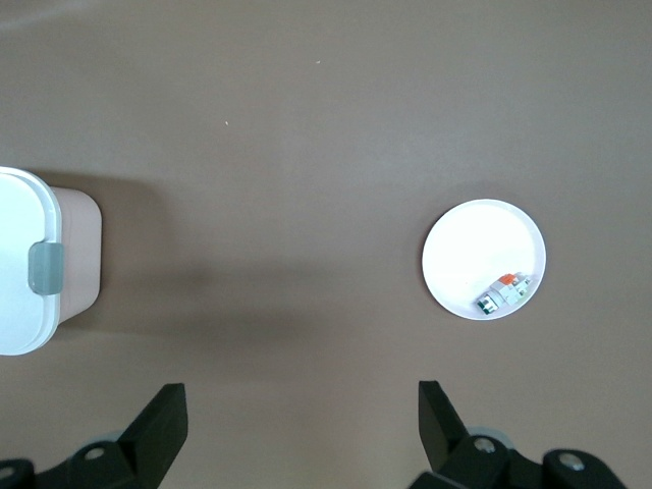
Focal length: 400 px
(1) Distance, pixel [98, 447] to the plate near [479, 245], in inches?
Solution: 22.9 in
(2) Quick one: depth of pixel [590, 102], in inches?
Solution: 22.8 in
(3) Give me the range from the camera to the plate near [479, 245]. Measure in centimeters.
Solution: 60.4 cm
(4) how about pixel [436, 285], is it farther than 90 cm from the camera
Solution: no
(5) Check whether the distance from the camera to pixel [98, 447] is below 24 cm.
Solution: yes
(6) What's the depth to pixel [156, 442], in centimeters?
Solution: 12.3 cm
